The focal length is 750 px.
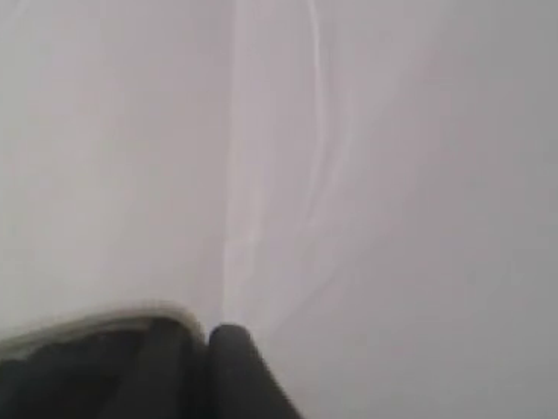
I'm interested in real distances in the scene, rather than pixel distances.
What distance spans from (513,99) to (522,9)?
3.4cm

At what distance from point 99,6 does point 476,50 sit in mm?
145

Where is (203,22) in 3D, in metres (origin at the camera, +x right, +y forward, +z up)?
(-0.029, 0.285, 0.072)

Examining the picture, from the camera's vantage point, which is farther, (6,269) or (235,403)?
(6,269)

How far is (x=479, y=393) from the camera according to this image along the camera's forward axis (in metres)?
0.366

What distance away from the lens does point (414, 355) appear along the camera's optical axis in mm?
356

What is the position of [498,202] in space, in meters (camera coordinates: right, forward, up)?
(0.090, 0.325, 0.003)

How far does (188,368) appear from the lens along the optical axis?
101 millimetres

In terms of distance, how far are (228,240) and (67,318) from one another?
86mm

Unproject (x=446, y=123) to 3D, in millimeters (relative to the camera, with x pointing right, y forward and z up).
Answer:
(66, 306, 34)

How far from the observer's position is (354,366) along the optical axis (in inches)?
14.05

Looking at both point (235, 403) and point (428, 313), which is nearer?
point (235, 403)

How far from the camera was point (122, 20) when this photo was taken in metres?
0.283

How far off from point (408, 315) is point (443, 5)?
0.138 meters

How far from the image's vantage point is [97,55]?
0.947 feet

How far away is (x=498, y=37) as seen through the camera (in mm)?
291

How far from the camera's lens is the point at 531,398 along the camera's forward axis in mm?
368

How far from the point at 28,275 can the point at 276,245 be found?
11.4cm

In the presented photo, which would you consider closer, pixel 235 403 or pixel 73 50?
pixel 235 403

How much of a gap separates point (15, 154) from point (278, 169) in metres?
0.111

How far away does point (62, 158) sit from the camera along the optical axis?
30.8 cm
